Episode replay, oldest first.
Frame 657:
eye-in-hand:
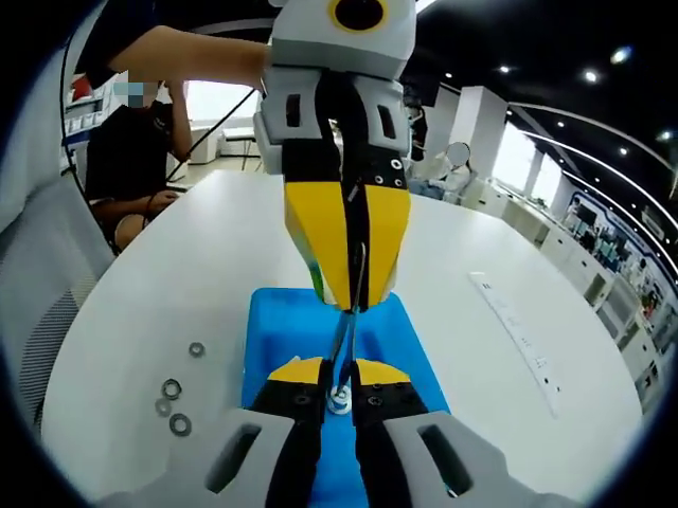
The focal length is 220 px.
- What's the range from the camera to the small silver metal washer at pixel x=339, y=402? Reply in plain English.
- The z-distance from the camera to the small silver metal washer at pixel x=339, y=402 is 0.14 metres.
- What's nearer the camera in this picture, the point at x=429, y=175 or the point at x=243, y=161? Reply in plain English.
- From the camera's viewpoint, the closer of the point at x=429, y=175 and the point at x=243, y=161 is the point at x=429, y=175.
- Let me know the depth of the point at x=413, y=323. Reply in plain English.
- Looking through the camera, the point at x=413, y=323 is about 0.24 metres away.
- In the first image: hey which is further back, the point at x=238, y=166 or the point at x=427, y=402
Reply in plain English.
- Between the point at x=427, y=402 and the point at x=238, y=166, the one that lies farther from the camera is the point at x=238, y=166.
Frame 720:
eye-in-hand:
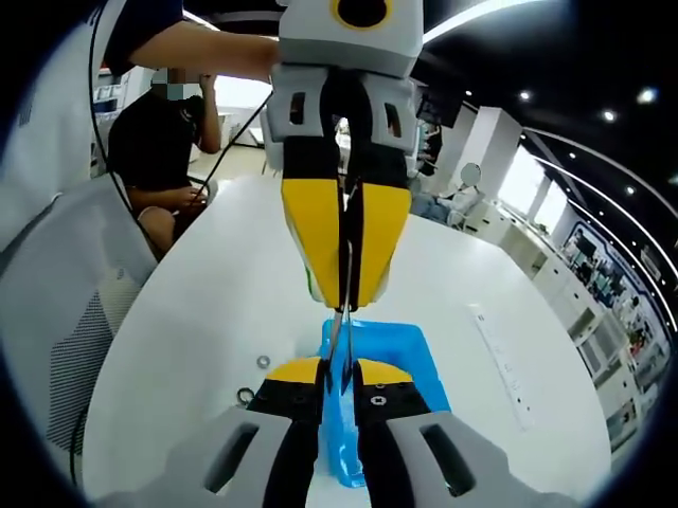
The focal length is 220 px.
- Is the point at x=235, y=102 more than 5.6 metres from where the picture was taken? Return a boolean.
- false
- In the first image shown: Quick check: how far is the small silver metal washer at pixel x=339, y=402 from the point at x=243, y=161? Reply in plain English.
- The vector from the small silver metal washer at pixel x=339, y=402 to the point at x=243, y=161 has a length of 4.26 metres.
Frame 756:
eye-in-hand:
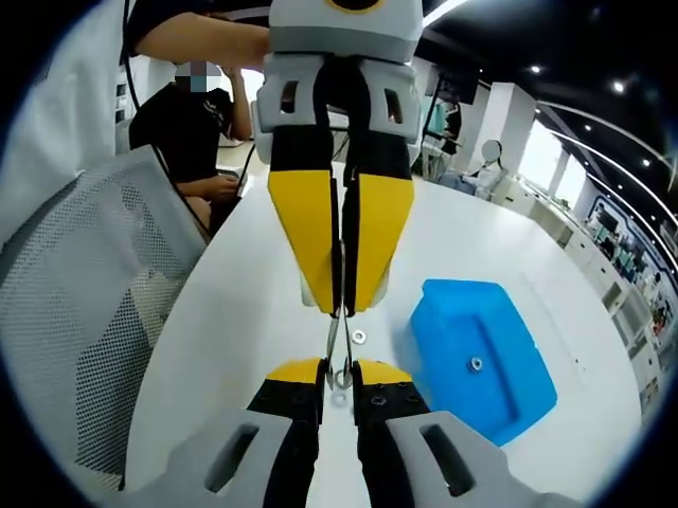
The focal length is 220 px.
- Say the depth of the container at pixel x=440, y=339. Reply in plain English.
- The camera is separated from the container at pixel x=440, y=339 by 0.17 metres.
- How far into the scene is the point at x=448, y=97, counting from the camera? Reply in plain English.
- The camera sees the point at x=448, y=97 at a depth of 1.35 metres.
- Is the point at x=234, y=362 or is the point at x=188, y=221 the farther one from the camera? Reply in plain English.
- Checking the point at x=234, y=362 against the point at x=188, y=221, the farther from the camera turns out to be the point at x=188, y=221.
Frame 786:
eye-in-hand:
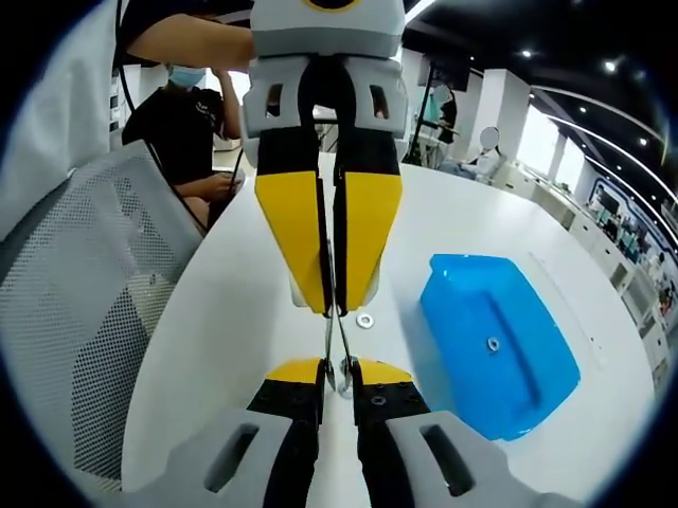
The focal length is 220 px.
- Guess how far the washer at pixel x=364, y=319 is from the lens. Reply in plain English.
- The washer at pixel x=364, y=319 appears at a camera distance of 0.19 metres.
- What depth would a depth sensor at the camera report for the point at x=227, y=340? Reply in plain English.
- The point at x=227, y=340 lies at roughly 0.16 metres from the camera.
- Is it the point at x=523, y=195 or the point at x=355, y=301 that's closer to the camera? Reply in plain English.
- Of the two, the point at x=523, y=195 and the point at x=355, y=301, the one nearest the camera is the point at x=355, y=301.
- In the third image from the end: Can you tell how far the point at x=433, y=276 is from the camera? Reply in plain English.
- The photo places the point at x=433, y=276 at a depth of 0.47 metres.
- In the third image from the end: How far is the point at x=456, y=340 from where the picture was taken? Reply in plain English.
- In camera coordinates, the point at x=456, y=340 has a depth of 0.33 metres.
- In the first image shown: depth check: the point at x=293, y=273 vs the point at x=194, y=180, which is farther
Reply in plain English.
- Of the point at x=293, y=273 and the point at x=194, y=180, the more remote from the camera is the point at x=194, y=180.
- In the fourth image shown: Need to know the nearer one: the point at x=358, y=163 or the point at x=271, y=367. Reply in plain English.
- Comparing the point at x=358, y=163 with the point at x=271, y=367, the nearer to the camera is the point at x=358, y=163.
